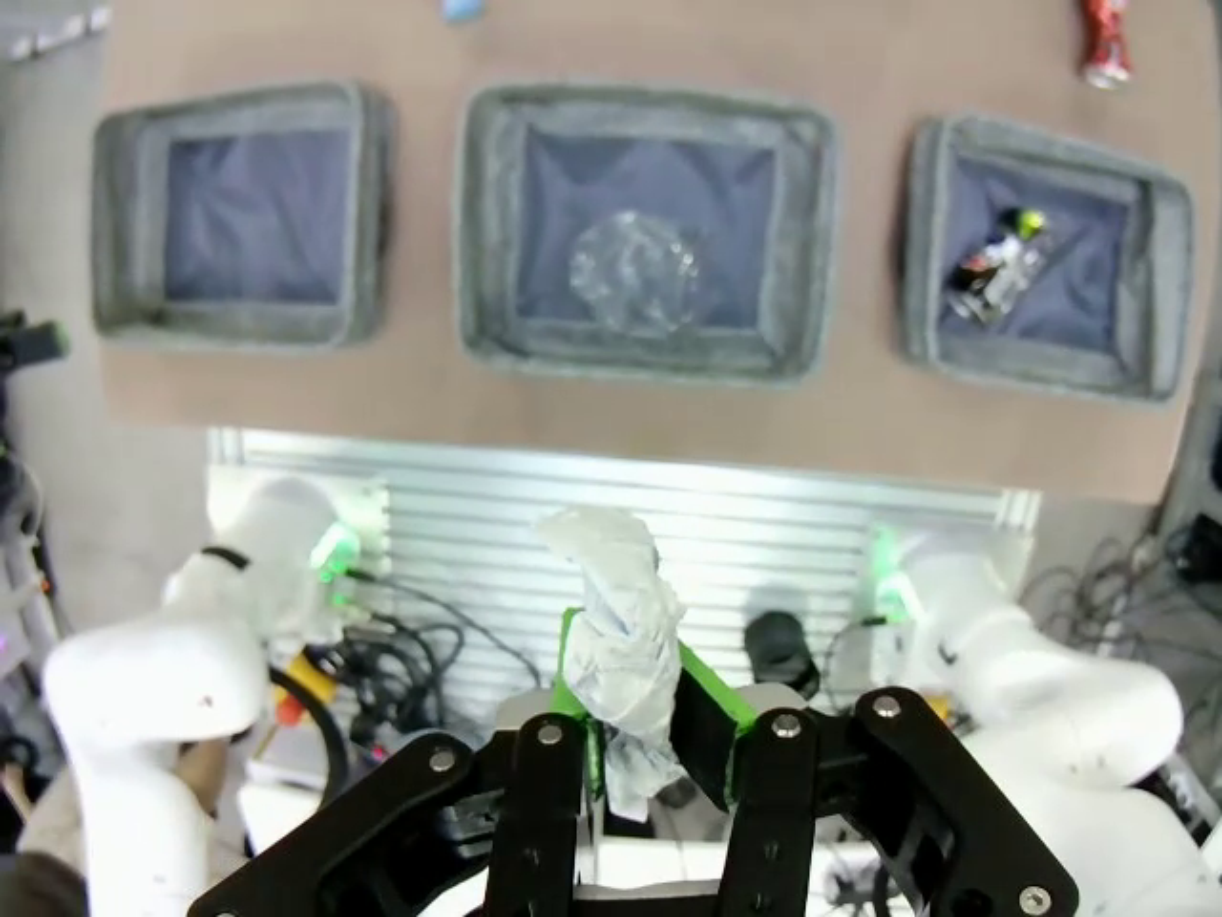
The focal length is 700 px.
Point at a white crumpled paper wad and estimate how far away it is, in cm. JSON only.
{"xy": [623, 612], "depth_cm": 12.1}
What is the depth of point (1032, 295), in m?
0.553
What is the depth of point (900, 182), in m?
0.536
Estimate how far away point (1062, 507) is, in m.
1.582
